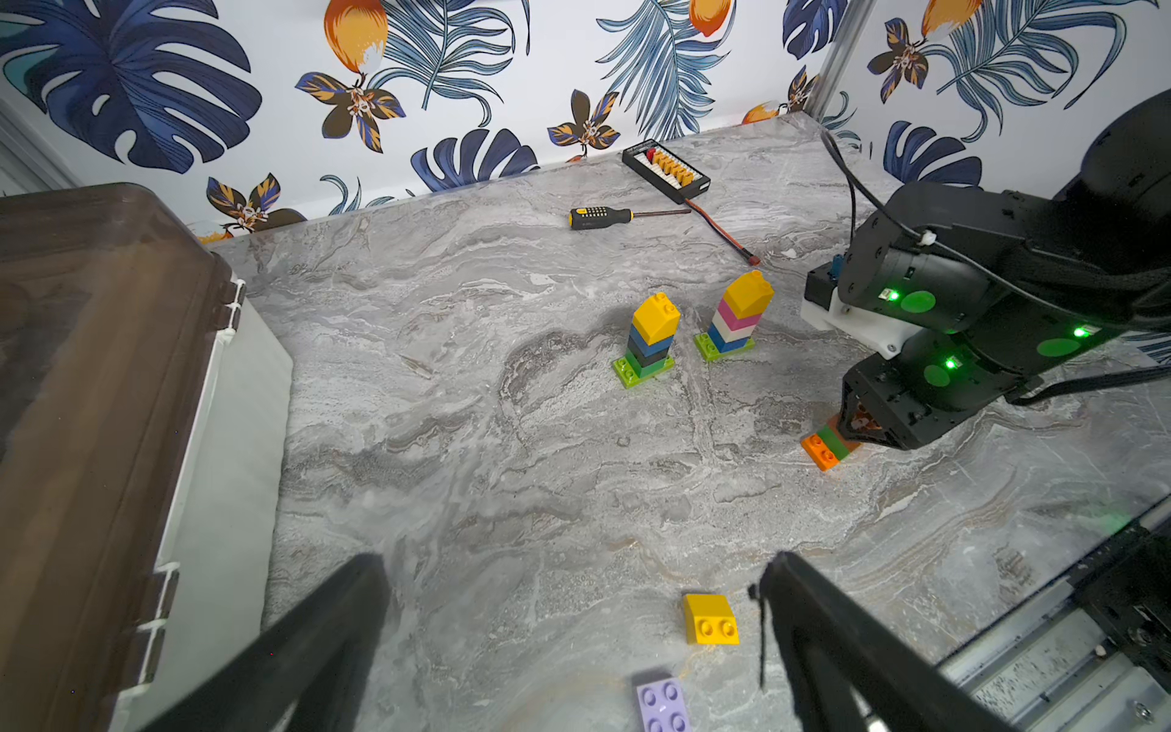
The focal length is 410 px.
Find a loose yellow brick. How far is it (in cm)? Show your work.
Pixel: (710, 619)
Endpoints: (685, 619), (736, 619)
Size in pixels = 736 - 685 = 51 px
True size ~ 3.8 cm
Depth = focal length * true size / size in pixels = 410 * 3.8 / 51 = 30.5 cm
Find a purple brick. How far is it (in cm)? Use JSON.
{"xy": [662, 703], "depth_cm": 28.7}
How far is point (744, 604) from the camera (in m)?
0.34
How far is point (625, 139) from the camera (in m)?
0.75
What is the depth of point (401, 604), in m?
0.34
